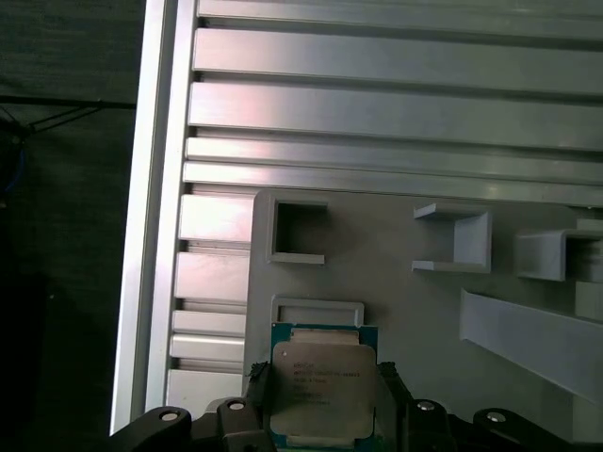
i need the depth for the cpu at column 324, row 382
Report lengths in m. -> ~0.15 m
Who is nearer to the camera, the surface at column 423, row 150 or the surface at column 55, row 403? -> The surface at column 423, row 150
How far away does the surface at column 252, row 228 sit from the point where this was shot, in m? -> ~0.25 m
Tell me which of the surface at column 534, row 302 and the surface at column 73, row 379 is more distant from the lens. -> The surface at column 73, row 379
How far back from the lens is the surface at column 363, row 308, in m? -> ~0.23 m
